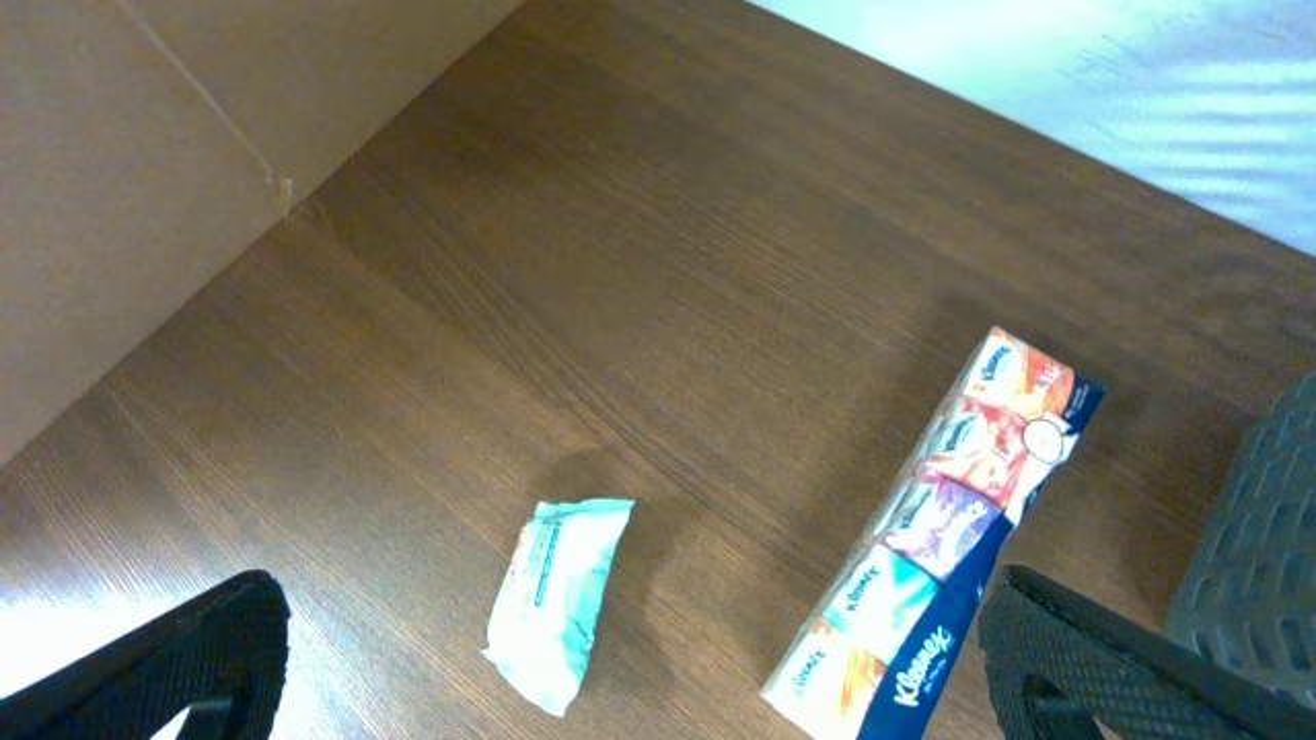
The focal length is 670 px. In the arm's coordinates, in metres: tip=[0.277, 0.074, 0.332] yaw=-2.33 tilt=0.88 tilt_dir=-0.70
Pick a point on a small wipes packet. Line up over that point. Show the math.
Small wipes packet: at (550, 595)
Where the gripper would land: (691, 659)
Gap right in the picture ≈ -0.081 m
Gap up in the picture ≈ 0.033 m
Picture right, in the arm's axes = (cos(yaw), sin(yaw)) = (cos(-2.33), sin(-2.33)) = (-0.688, -0.725)
Picture up, in the arm's axes = (-sin(yaw), cos(yaw)) = (0.725, -0.688)
Move = gap right × picture right + gap up × picture up = -0.081 × (-0.688, -0.725) + 0.033 × (0.725, -0.688) = (0.080, 0.036) m
Goal = tip + move = (0.277, 0.074) + (0.080, 0.036) = (0.357, 0.110) m
Distance to move = √(0.080² + 0.036²) = 0.088 m
Lined up already (within 0.02 m)? 0.088 ≥ 0.02, so no
